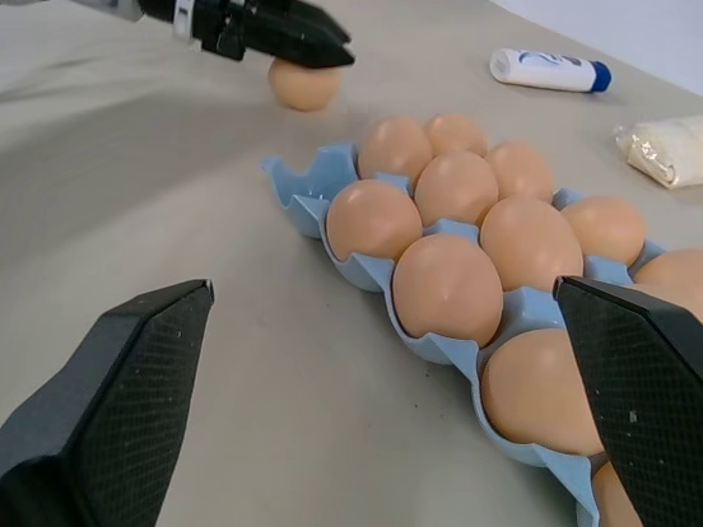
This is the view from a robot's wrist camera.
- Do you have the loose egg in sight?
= yep
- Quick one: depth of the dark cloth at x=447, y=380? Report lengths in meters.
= no dark cloth in this image
